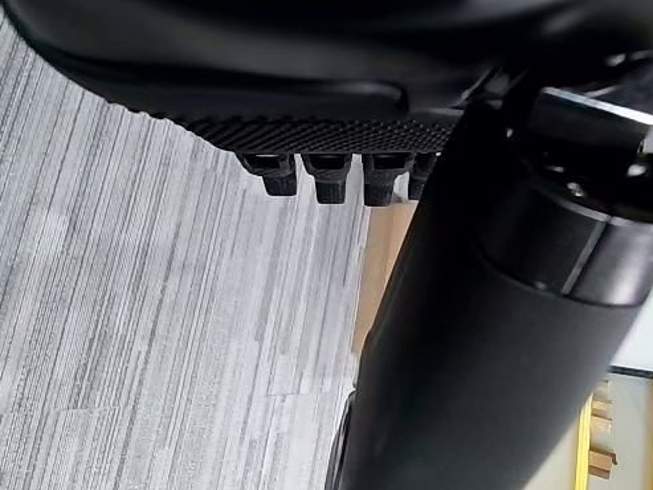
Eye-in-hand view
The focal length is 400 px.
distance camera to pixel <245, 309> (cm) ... 96.6
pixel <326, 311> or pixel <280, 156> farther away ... pixel <326, 311>
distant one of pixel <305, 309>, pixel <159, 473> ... pixel <305, 309>
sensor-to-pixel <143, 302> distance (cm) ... 76.6
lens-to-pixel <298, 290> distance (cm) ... 112.2
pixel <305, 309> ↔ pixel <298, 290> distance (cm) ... 6.6
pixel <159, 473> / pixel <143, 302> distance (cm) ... 34.4
